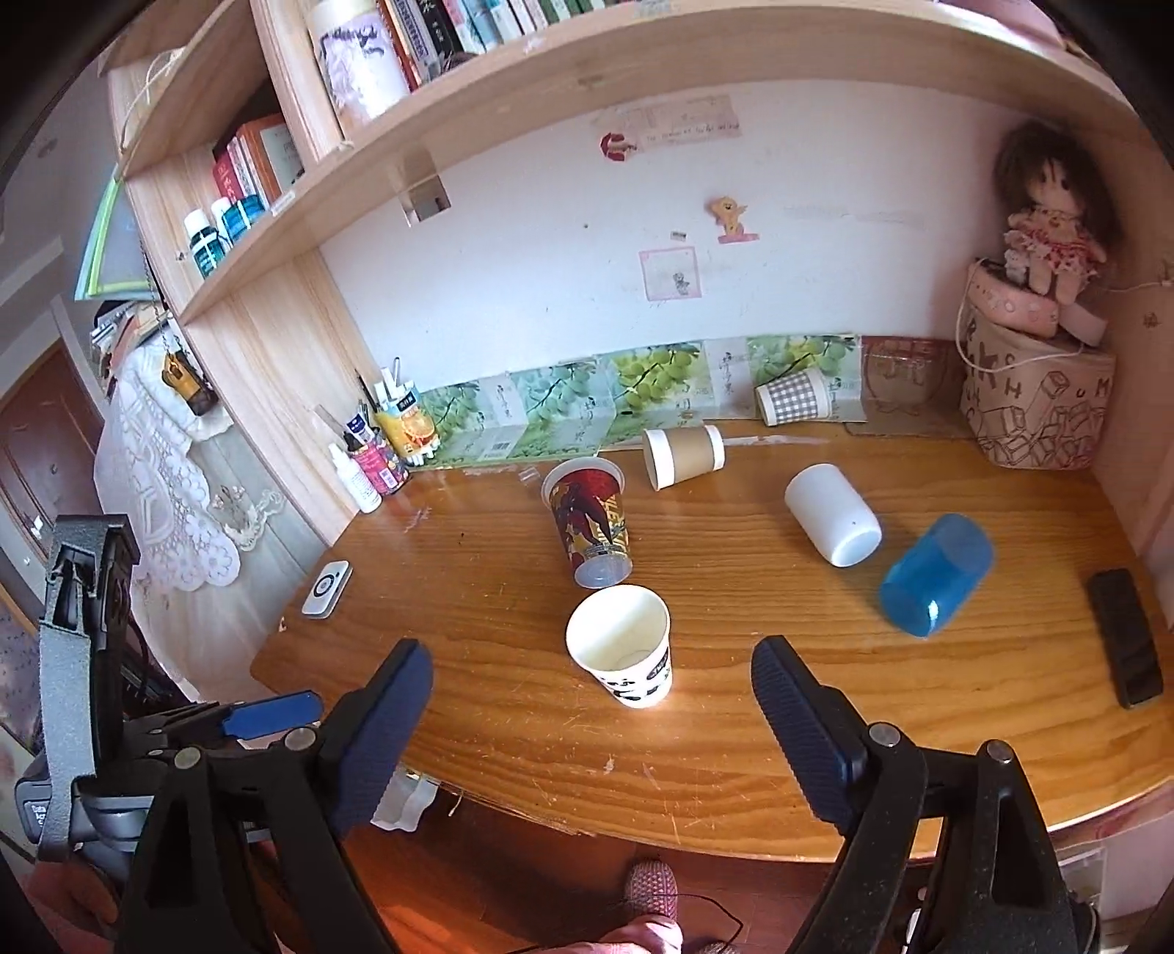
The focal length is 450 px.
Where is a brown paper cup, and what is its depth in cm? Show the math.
Pixel: (683, 456)
Edge pixels: (645, 461), (724, 447)
Span in pixels = √((724 − 645)² + (461 − 447)²) = 80 px
Actual span ≈ 9.1 cm
Distance from the camera = focal length × actual span / span in pixels = 450 × 9.1 / 80 = 51.2 cm
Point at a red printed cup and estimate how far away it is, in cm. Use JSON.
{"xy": [591, 518], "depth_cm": 42.0}
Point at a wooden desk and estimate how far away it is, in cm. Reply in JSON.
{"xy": [734, 705], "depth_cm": 31.4}
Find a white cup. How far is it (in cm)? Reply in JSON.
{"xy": [833, 514], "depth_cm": 35.2}
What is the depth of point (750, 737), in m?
0.291
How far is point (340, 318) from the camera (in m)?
0.640
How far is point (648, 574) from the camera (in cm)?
43.5
